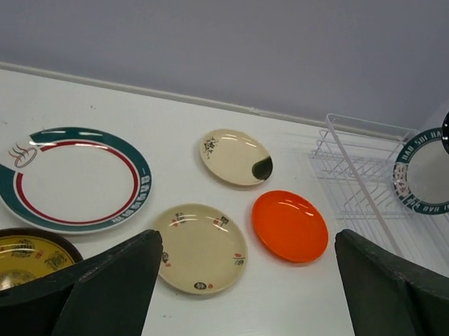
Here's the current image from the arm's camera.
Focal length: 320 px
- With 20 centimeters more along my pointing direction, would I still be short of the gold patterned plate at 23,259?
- no
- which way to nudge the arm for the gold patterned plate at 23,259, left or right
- left
